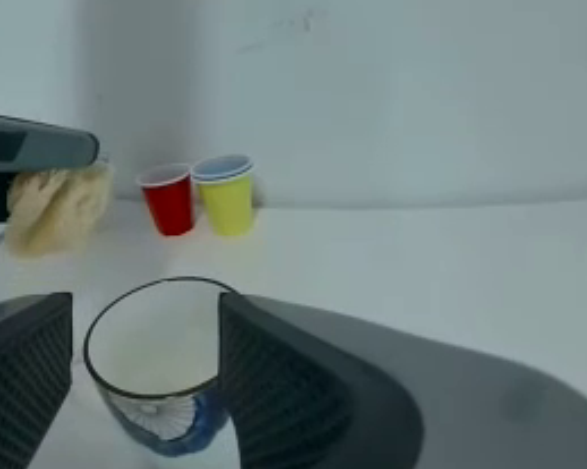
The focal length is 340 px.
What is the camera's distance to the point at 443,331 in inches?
10.28

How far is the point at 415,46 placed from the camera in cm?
33.7

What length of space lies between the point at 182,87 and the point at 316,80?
7.14 inches

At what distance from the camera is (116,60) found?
0.413 metres

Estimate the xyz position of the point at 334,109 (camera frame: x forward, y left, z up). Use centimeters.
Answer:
(39.2, -5.2, 13.8)

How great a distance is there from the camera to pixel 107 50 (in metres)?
0.407

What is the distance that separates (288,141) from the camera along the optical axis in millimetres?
423

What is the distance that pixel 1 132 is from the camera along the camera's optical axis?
13.9 centimetres

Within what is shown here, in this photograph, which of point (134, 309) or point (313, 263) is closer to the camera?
point (134, 309)

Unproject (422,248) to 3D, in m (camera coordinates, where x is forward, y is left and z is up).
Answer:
(0.353, -0.123, -0.016)

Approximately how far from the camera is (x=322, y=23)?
0.342m

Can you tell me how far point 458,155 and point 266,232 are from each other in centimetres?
23.1

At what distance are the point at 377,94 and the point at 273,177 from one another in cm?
16.5

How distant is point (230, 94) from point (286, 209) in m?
0.167

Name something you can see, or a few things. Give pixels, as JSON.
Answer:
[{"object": "cup", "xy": [162, 393]}]

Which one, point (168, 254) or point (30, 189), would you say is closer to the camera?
point (30, 189)

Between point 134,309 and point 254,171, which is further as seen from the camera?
point 254,171

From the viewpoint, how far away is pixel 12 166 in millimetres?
151
